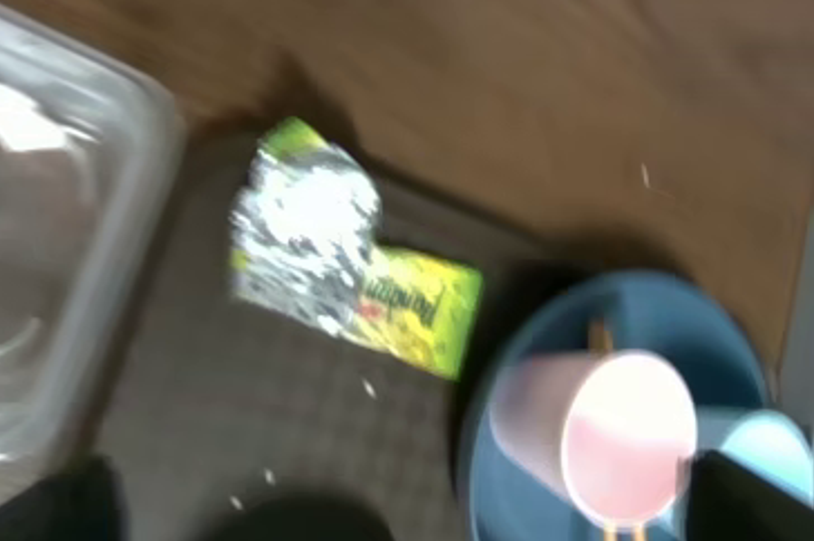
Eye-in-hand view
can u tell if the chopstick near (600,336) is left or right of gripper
right
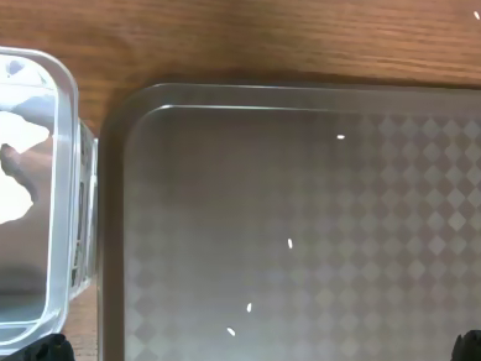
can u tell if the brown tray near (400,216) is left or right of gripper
right
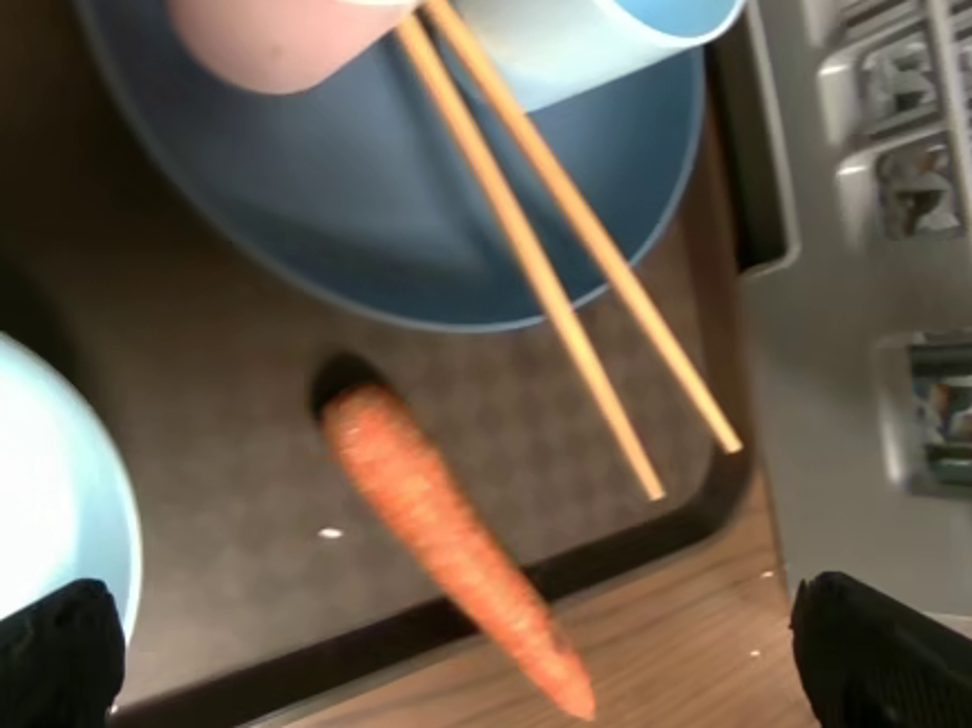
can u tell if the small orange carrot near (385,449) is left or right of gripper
left
